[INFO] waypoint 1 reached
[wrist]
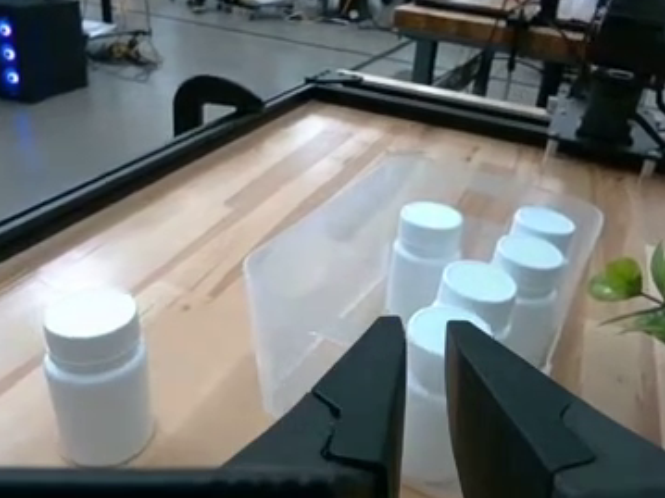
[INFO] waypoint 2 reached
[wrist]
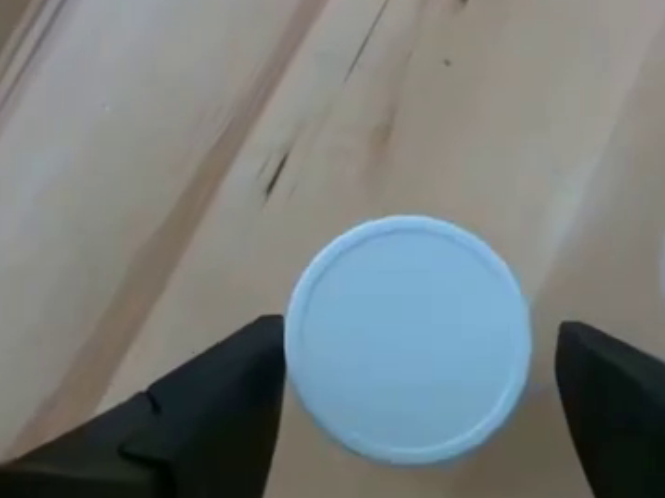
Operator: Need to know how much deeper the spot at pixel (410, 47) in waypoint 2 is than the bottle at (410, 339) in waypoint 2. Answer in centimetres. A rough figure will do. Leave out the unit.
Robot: 9
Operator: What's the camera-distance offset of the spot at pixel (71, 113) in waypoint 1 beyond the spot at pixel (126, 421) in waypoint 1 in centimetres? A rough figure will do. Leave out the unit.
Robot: 298
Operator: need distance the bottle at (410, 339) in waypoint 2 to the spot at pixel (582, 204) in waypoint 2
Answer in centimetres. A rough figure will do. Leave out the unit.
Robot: 10
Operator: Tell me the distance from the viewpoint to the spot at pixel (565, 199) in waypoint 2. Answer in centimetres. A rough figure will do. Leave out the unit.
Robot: 16
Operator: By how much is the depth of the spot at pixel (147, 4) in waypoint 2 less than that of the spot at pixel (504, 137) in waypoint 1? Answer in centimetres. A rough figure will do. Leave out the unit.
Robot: 54
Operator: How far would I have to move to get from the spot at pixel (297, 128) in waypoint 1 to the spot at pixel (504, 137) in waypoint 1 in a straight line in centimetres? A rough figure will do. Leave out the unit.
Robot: 25
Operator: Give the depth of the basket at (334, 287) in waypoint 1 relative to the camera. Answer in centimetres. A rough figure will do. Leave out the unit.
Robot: 40
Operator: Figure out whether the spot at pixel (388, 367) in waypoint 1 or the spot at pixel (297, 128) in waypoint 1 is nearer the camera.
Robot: spot at pixel (388, 367) in waypoint 1
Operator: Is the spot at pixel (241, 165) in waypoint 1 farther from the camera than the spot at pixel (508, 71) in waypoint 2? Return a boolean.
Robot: true
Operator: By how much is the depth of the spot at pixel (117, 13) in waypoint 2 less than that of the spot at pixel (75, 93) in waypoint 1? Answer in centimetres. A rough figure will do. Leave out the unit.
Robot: 337
